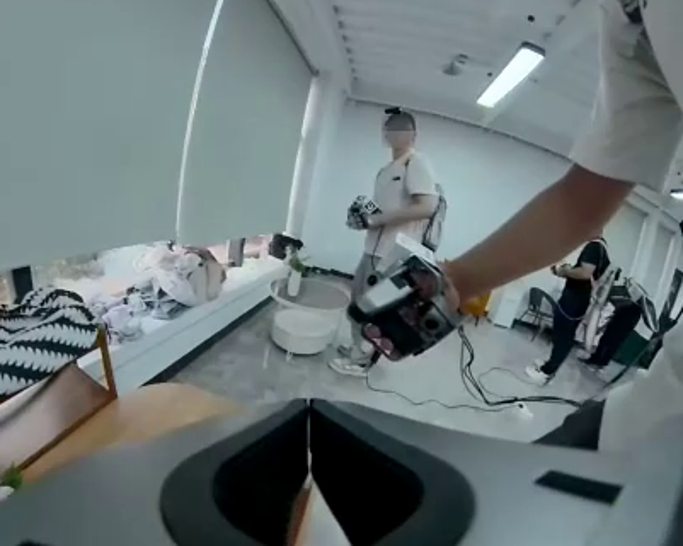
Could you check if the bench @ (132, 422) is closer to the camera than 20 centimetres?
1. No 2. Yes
1
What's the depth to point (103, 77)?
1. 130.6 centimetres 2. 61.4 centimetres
2
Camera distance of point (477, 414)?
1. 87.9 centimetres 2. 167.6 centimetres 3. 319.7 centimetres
2
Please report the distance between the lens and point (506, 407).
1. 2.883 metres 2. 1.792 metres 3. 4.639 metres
2
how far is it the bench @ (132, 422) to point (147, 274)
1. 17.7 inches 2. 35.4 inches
2
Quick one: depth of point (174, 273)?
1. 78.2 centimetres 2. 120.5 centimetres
2
